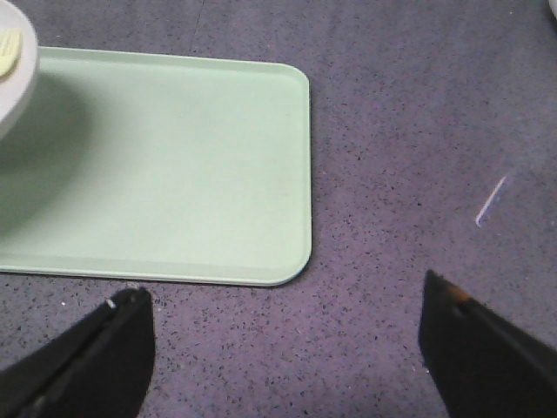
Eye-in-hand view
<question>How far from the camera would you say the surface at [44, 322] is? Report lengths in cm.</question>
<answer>29.4 cm</answer>
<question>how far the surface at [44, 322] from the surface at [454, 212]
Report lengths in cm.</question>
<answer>32.8 cm</answer>
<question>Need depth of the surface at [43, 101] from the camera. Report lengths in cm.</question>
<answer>41.3 cm</answer>
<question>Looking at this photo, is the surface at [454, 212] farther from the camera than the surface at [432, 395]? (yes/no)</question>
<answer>yes</answer>
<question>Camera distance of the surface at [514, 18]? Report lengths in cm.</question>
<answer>56.5 cm</answer>
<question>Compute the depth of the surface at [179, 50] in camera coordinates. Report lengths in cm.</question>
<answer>48.2 cm</answer>
